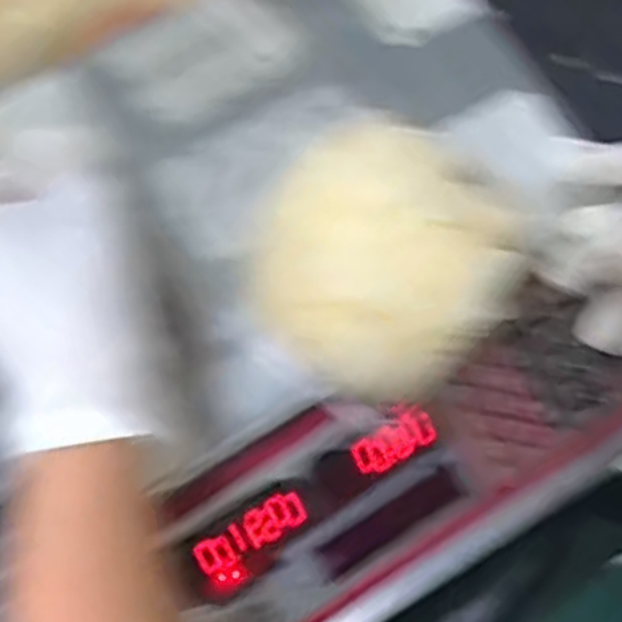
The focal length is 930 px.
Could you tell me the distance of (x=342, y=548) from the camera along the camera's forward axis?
0.459 meters

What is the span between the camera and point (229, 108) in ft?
1.561

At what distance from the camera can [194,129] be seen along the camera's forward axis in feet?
1.547

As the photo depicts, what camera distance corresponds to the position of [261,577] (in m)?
0.453

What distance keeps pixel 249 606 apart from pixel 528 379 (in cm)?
17.9

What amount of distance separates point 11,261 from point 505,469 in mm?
261

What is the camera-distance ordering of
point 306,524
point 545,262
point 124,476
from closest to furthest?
1. point 124,476
2. point 545,262
3. point 306,524

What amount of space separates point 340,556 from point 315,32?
26.5cm

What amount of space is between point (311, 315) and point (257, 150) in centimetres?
12.0

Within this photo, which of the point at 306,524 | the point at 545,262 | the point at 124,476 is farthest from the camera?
the point at 306,524

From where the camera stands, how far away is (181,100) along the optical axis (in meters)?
0.477

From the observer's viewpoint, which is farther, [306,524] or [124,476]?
[306,524]

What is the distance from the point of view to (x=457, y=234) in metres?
0.392

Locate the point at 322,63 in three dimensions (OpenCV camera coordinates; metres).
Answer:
(0.006, -0.126, 0.476)

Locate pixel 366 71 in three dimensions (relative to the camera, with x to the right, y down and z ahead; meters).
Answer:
(0.028, -0.122, 0.472)

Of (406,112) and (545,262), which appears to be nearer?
(545,262)

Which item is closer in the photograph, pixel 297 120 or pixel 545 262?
pixel 545 262

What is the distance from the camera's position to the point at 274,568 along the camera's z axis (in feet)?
1.487

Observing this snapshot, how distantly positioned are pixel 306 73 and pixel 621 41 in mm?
238

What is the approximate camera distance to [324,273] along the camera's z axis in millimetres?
383

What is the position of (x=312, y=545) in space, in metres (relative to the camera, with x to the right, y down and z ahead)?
(0.001, 0.115, 0.456)

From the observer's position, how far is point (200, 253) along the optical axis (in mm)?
441

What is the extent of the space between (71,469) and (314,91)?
23.5 cm
